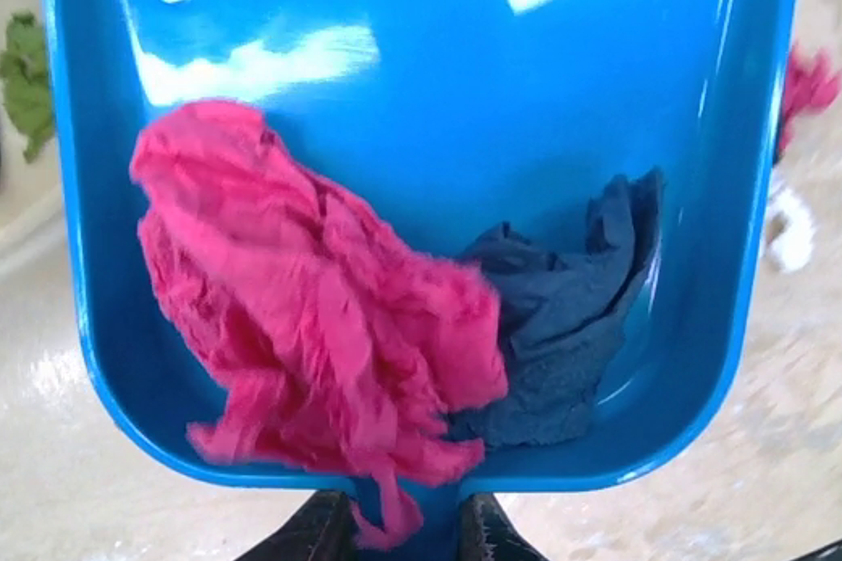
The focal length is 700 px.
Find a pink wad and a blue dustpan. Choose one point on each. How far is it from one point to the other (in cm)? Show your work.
Pink wad: at (338, 325), depth ≈ 11.5 cm
Blue dustpan: at (467, 91), depth ≈ 12.9 cm
Offset in the image plane ≈ 4.9 cm
Depth offset = 12.9 - 11.5 = 1.4 cm
Distance = √(offset in the image plane² + depth offset²) = √(4.9² + 1.4²) = 5.1 cm
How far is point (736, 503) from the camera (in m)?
0.483
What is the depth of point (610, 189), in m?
0.131
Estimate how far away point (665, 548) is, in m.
0.478
